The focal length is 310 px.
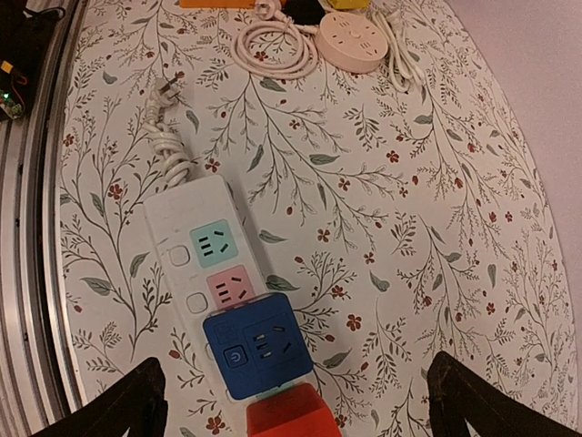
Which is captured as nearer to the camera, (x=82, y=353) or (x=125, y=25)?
(x=82, y=353)

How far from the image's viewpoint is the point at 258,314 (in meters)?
0.192

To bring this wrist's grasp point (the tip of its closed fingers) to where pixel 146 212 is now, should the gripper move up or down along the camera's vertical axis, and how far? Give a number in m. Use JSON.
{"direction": "up", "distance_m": 0.056}

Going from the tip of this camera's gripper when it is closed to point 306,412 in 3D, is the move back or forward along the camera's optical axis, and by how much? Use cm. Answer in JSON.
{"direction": "forward", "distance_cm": 8.5}

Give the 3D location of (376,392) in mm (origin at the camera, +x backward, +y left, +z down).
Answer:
(-278, -87, 182)

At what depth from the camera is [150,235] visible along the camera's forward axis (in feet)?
0.897

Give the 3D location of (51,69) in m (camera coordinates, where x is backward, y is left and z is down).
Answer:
(-0.297, 0.324, -0.198)

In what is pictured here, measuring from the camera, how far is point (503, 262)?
1.175ft

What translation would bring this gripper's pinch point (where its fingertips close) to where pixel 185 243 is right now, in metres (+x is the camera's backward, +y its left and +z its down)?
(-0.157, 0.090, -0.030)

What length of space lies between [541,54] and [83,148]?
69.2 centimetres

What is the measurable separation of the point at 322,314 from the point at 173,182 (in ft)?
0.624

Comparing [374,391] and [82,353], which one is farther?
[374,391]

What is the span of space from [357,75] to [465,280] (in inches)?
11.80

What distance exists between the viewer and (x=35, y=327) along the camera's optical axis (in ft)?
0.730

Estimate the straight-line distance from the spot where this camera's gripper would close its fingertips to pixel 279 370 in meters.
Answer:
0.104

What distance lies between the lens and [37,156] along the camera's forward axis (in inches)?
10.66

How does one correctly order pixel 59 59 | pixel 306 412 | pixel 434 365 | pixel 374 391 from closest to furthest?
pixel 434 365 < pixel 306 412 < pixel 374 391 < pixel 59 59

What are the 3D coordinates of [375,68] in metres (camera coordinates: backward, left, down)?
(-0.385, -0.114, -0.204)

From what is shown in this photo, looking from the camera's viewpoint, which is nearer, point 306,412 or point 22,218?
point 306,412

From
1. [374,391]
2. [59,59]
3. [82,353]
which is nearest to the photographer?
[82,353]

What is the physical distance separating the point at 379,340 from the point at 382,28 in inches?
16.99

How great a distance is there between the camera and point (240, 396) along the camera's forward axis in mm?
176

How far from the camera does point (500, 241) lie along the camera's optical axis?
36.6 centimetres

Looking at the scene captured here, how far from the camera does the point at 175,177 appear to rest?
0.917 feet

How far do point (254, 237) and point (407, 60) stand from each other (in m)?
0.325

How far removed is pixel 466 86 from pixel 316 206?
0.365 m

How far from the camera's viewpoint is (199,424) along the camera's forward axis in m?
0.235
